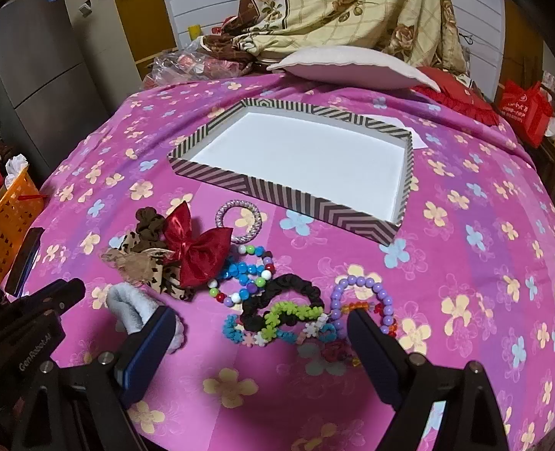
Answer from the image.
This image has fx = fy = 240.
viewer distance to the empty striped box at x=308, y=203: 0.253 meters.
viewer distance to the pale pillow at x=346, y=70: 0.456 meters.
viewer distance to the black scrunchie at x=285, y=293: 0.216 meters.
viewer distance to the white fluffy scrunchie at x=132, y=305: 0.171 meters.
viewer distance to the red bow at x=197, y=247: 0.214 meters.
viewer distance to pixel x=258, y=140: 0.384 meters.
